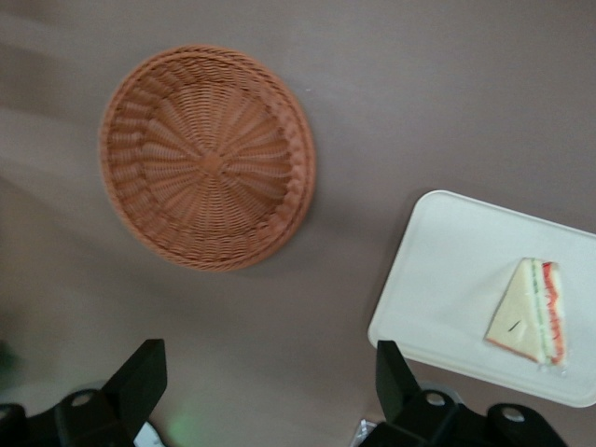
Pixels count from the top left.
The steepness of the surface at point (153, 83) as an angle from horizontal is 59°.
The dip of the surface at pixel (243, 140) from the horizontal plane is 1°.
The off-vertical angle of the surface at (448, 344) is 90°.
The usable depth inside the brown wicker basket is 0.047 meters.
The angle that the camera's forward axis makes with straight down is 15°.
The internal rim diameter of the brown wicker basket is 0.274 meters.
